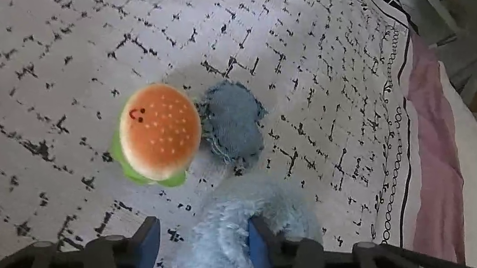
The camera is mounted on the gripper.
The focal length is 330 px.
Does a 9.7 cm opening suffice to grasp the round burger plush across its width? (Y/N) Y
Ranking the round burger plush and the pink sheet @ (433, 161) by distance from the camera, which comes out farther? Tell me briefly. The pink sheet.
